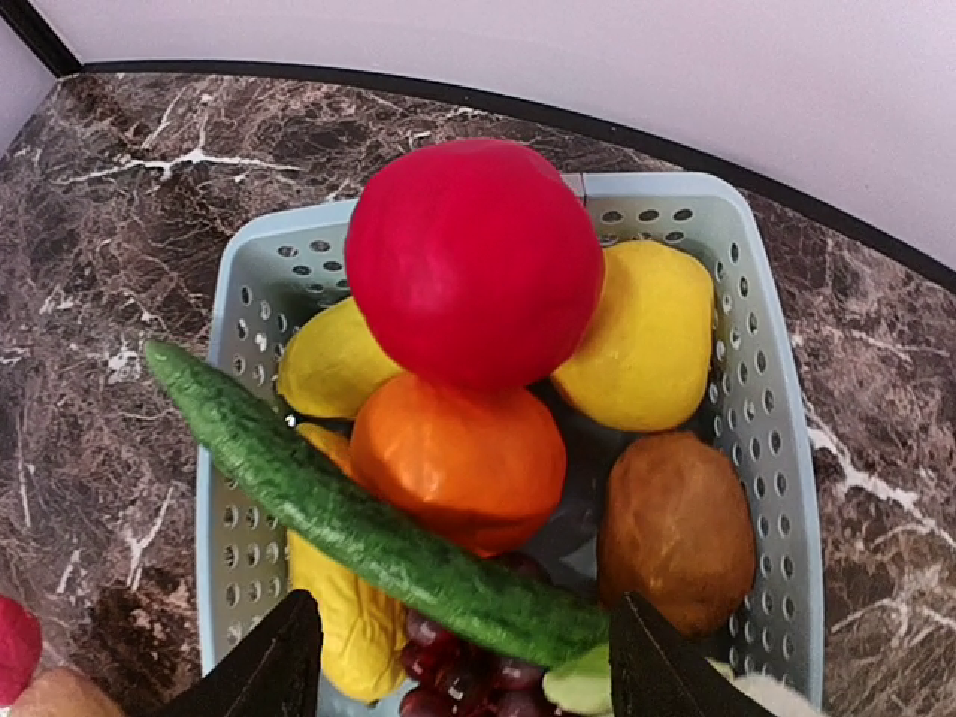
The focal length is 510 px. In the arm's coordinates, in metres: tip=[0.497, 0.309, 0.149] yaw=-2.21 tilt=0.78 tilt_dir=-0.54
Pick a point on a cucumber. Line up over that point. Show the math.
Cucumber: pixel (523, 619)
Going straight down, the gripper lands at: (483, 590)
Gap right in the picture: about 0.012 m
Gap up in the picture: about -0.009 m
Picture right, in the arm's axes = (cos(yaw), sin(yaw)) = (cos(-2.21), sin(-2.21)) = (-0.597, -0.803)
Picture up, in the arm's axes = (-sin(yaw), cos(yaw)) = (0.803, -0.597)
Move = gap right * picture right + gap up * picture up = 0.012 * (-0.597, -0.803) + (-0.009) * (0.803, -0.597) = (-0.014, -0.004) m
New position = tip + move = (0.497, 0.309) + (-0.014, -0.004) = (0.483, 0.305) m
Distance to move = sqrt((-0.014)^2 + (-0.004)^2) = 0.015 m
Lined up already (within 0.02 m)? 0.015 < 0.02, so yes
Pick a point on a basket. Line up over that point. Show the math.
Basket: pixel (280, 269)
Going straight down, the gripper lands at: (483, 590)
Gap right in the picture: about -0.089 m
Gap up in the picture: about 0.125 m
Picture right, in the arm's axes = (cos(yaw), sin(yaw)) = (cos(-2.21), sin(-2.21)) = (-0.597, -0.803)
Picture up, in the arm's axes = (-sin(yaw), cos(yaw)) = (0.803, -0.597)
Move = gap right * picture right + gap up * picture up = -0.089 * (-0.597, -0.803) + 0.125 * (0.803, -0.597) = (0.154, -0.003) m
New position = tip + move = (0.497, 0.309) + (0.154, -0.003) = (0.651, 0.306) m
Distance to move = sqrt(0.154^2 + (-0.003)^2) = 0.154 m
Lined up already (within 0.02 m)? 0.154 >= 0.02, so no
